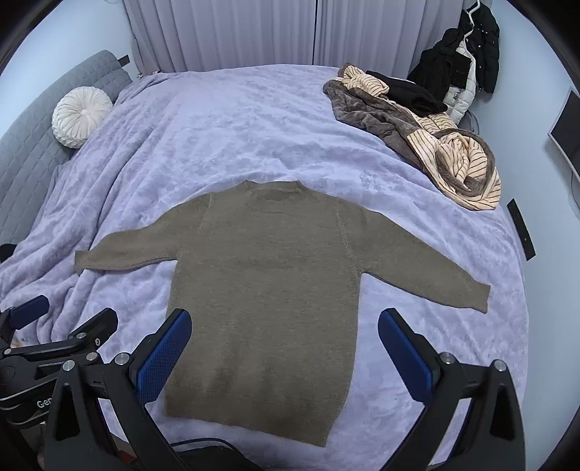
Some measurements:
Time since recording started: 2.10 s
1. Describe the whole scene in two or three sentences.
An olive-brown long-sleeved top is spread out flat on a bed covered with a pale lavender sheet. A round white cushion rests by the grey headboard on the left, and a striped, bunched-up blanket or garment lies near the top right with dark clothes hanging beyond it. Black robot grippers with blue pads reach in from the bottom of the view.
2. i need the depth for the olive-brown knit sweater located at 268,283
Answer in m.
About 0.425 metres
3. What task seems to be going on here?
A robot seems to be getting ready to fold a garment laid out on a bed.
4. How much distance separates the camera from the point at 373,131, in m?
About 0.613 metres
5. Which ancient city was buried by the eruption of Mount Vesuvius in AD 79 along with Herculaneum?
Pompeii was buried by that eruption along with Herculaneum.
6. Kindly provide the distance between the olive-brown knit sweater located at 268,283 and the point at 373,131. Answer in m.
About 0.574 metres
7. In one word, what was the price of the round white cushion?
Unknown
8. Tell me the distance from the viewpoint to the point at 473,297. Answer in m.
About 0.380 metres
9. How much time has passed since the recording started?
2.10 seconds have passed since the recording started.
